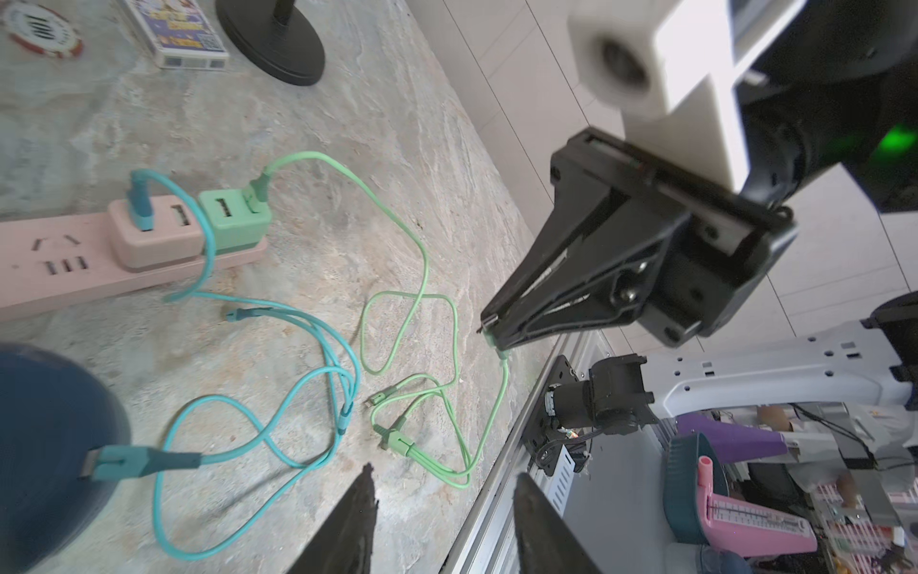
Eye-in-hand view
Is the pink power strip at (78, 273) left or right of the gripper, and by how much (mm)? Probably 212 mm to the left.
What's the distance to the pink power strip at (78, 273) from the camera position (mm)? It's 185 mm away.
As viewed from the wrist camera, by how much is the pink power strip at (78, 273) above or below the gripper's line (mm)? That's 18 mm up, gripper frame.
